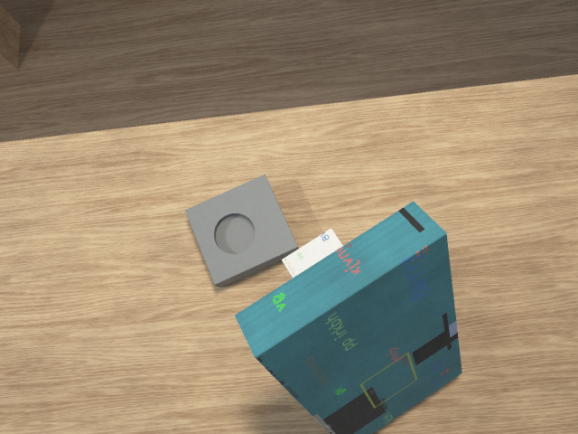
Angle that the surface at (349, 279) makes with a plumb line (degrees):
62
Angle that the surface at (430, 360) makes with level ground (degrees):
62
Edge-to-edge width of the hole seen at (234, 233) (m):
0.042
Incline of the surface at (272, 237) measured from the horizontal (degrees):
0
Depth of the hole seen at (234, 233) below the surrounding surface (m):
0.008
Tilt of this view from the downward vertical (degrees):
15
